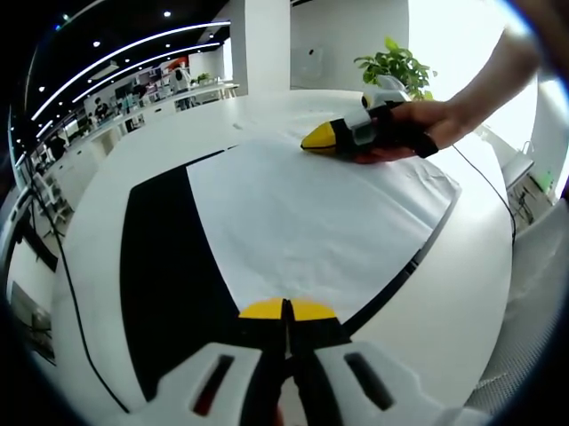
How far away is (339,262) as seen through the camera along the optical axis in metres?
0.141

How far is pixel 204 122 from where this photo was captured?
0.472 m

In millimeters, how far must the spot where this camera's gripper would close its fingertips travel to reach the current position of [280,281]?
20

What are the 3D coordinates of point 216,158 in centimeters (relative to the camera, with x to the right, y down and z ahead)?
(-11.4, -8.8, 28.0)

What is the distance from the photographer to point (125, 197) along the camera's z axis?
8.69 inches

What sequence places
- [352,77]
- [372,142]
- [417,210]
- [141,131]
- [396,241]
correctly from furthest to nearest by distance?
[352,77], [141,131], [372,142], [417,210], [396,241]

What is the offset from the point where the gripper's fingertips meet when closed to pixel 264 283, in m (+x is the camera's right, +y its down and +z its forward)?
(-0.020, -0.006, 0.015)

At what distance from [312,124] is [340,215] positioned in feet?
1.017

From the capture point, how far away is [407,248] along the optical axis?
144mm

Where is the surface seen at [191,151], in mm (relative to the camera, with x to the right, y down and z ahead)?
(-186, -120, 318)

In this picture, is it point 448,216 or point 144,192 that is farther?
point 144,192

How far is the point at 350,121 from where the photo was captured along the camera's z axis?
8.25 inches

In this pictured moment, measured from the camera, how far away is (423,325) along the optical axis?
9.6 cm

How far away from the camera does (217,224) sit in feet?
0.575

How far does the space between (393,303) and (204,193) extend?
0.745 feet

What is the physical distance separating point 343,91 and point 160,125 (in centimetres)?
112.1

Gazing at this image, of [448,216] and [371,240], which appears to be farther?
[448,216]

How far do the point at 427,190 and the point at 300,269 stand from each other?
20.5cm

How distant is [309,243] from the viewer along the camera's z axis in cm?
15.6

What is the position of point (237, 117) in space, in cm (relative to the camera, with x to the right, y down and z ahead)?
(-14.1, -27.3, 47.7)

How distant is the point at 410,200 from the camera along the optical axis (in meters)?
0.188

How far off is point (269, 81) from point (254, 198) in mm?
2892

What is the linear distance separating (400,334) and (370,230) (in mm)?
98

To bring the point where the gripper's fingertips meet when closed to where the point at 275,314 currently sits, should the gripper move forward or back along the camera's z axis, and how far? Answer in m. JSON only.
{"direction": "back", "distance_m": 0.029}

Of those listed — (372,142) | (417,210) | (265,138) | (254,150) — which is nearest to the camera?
(417,210)

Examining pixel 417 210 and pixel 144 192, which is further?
pixel 144 192

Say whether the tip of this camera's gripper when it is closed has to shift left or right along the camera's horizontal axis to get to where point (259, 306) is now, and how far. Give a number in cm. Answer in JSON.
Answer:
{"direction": "left", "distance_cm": 1.9}
